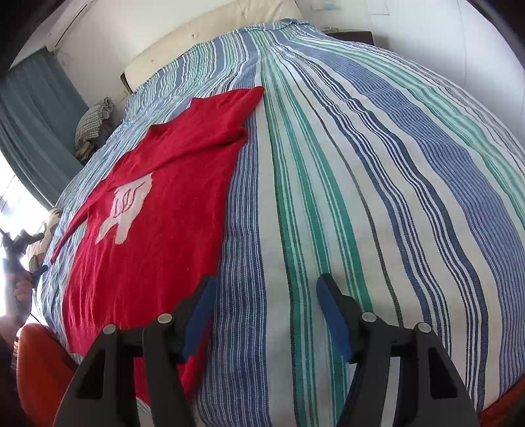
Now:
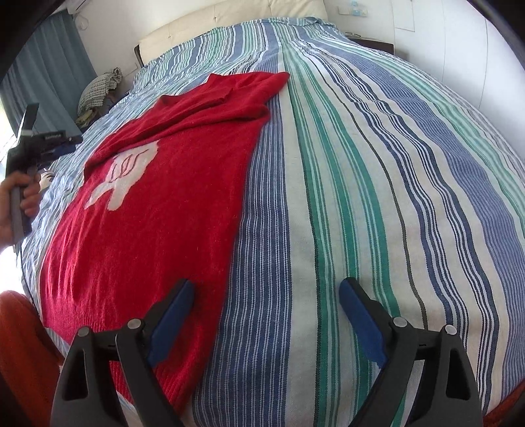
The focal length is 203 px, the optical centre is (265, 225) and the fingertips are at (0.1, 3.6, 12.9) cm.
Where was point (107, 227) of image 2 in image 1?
[117, 259]
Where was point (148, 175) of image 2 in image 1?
[146, 208]
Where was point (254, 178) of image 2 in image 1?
[232, 202]
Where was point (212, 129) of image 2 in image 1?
[196, 157]
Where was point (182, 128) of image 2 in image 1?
[170, 159]
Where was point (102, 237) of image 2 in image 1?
[113, 268]
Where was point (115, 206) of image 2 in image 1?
[121, 240]
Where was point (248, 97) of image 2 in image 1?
[226, 120]
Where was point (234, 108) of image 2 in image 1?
[214, 133]
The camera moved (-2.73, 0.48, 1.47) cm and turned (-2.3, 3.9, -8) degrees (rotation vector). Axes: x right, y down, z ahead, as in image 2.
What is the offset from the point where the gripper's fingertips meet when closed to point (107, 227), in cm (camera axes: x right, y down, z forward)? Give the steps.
Match in image 1: (117, 259)
Lens distortion: too large to triangulate
Depth by eye ≈ 15.4 cm
Right of the camera ≈ -15.4 cm
Down from the camera ≈ 0.2 cm
Offset = (right, down, depth) - fingertips = (-15.4, 0.2, 15.4) - (0.1, 3.6, 12.9) = (-15.5, -3.4, 2.5) cm
Between the fingers? no
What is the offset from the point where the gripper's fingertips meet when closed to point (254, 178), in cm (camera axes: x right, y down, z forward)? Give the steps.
Match in image 1: (232, 202)
Lens distortion: small
With the camera's turn undone = (232, 202) rotated by (2.3, -3.9, 8) degrees = (222, 188)
Shift in x = 222 - 254 = -32 px
Pixels from centre = 222 - 265 = -43 px
Depth = (focal length × move right - pixels from centre × move ahead) / shift = (203 × (-2.73) - (-43) × 1.47) / (-32) = (-554.19 - (-63.21)) / (-32) = -490.98 / (-32) = 15.3 cm
Right of the camera ≈ -0.8 cm
Down from the camera ≈ -3.7 cm
Offset = (right, down, depth) - fingertips = (-0.8, -3.7, 15.3) - (0.1, 3.6, 12.9) = (-0.9, -7.3, 2.4) cm
Between the fingers? no
